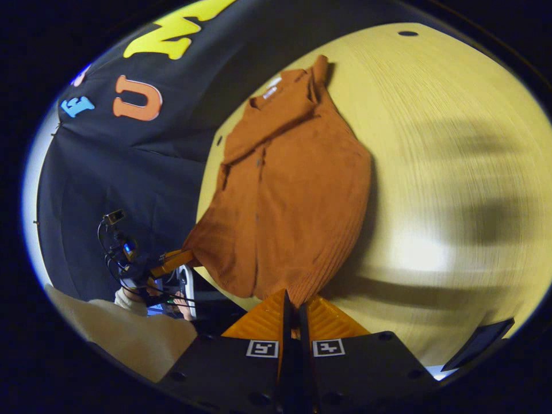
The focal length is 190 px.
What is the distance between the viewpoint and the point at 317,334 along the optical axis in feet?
0.244

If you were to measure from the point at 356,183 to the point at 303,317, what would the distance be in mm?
152

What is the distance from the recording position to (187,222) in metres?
1.162

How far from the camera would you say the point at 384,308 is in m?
0.130

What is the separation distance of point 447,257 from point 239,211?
14.78 inches

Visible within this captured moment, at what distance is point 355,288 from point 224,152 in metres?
0.506

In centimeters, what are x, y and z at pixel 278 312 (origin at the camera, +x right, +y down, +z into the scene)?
(0.0, 7.7, 10.2)

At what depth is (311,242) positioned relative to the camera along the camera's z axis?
209 millimetres

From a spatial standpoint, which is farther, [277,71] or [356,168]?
[277,71]

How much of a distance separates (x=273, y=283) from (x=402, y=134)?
0.274 metres

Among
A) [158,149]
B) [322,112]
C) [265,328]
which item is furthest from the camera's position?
[158,149]

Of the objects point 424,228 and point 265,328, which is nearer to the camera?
point 265,328

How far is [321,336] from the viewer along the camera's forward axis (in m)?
0.072

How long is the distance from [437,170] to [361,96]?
0.167 m

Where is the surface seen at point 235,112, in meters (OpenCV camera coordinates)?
(-0.177, -0.439, 0.666)

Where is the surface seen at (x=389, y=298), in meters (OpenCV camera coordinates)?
(0.104, 0.098, 0.130)

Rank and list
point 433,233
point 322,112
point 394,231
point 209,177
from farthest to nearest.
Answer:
point 209,177, point 322,112, point 394,231, point 433,233

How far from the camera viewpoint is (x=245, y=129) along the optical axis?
1.490ft

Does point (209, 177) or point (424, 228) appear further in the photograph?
point (209, 177)

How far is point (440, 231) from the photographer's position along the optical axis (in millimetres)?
109

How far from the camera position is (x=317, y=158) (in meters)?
0.235

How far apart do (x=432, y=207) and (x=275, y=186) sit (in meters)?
0.225

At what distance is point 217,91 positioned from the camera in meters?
0.522
